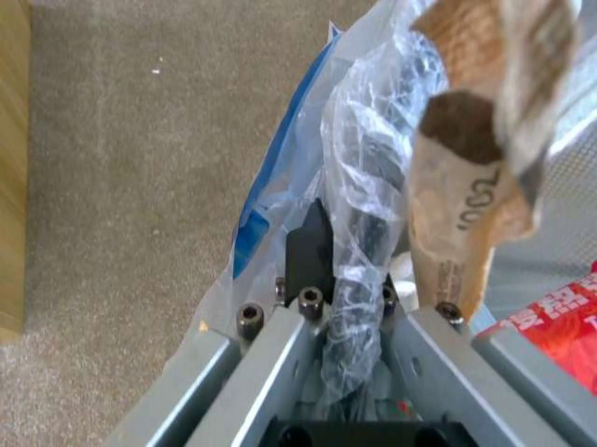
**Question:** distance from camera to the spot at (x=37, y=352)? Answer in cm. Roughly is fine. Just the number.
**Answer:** 33

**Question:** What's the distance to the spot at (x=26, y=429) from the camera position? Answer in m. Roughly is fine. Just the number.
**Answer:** 0.31

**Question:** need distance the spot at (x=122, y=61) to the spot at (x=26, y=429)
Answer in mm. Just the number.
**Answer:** 383

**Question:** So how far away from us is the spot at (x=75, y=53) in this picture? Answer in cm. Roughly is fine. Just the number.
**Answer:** 45

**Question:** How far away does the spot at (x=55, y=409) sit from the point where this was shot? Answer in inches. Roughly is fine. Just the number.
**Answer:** 12

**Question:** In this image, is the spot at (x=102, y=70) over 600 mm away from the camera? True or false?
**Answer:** false

